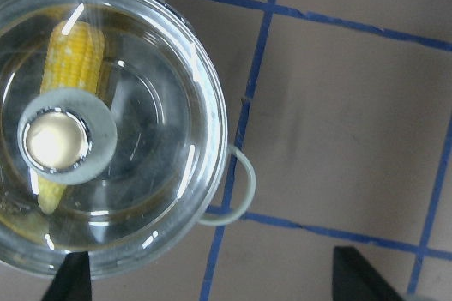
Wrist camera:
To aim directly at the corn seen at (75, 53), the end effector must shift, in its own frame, up.
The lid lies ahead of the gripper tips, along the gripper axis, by 10.2 centimetres.
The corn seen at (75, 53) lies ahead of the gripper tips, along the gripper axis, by 19.8 centimetres.
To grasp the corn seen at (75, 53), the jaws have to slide left.
